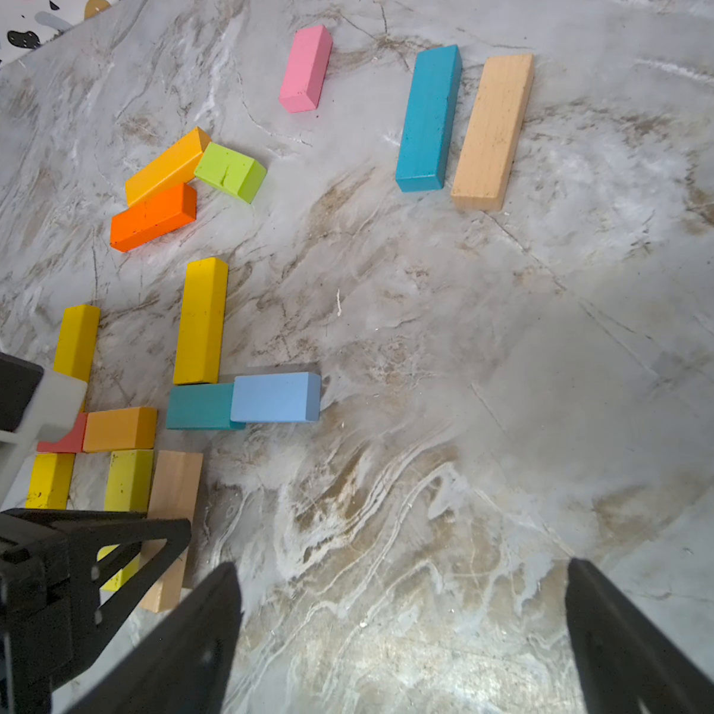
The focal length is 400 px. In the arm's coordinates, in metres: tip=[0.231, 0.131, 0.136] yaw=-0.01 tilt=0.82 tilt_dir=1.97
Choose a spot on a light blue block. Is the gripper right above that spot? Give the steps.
Light blue block: at (427, 132)
Where the gripper would land: (501, 525)
Error right in the image ≈ -0.031 m
Error up in the image ≈ 0.221 m
Image right, in the arm's axes = (cos(yaw), sin(yaw)) = (cos(-0.01), sin(-0.01)) = (1.000, -0.010)
Image up, in the arm's axes = (-sin(yaw), cos(yaw)) = (0.010, 1.000)
Move = error right × image right + error up × image up = -0.031 × (1.000, -0.010) + 0.221 × (0.010, 1.000) = (-0.029, 0.221) m
Goal = tip + move = (0.231, 0.131) + (-0.029, 0.221) = (0.202, 0.352) m
Length of the move = √((-0.029)² + 0.221²) = 0.223 m
Lined up (within 0.02 m)? 0.223 ≥ 0.02, so no
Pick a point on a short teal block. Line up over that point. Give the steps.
Short teal block: at (197, 405)
Where the gripper would land: (501, 525)
Error right in the image ≈ -0.202 m
Error up in the image ≈ 0.064 m
Image right, in the arm's axes = (cos(yaw), sin(yaw)) = (cos(-0.01), sin(-0.01)) = (1.000, -0.010)
Image up, in the arm's axes = (-sin(yaw), cos(yaw)) = (0.010, 1.000)
Move = error right × image right + error up × image up = -0.202 × (1.000, -0.010) + 0.064 × (0.010, 1.000) = (-0.201, 0.066) m
Goal = tip + move = (0.231, 0.131) + (-0.201, 0.066) = (0.030, 0.197) m
Length of the move = √((-0.201)² + 0.066²) = 0.212 m
Lined up before moving (within 0.02 m)? 0.212 ≥ 0.02, so no
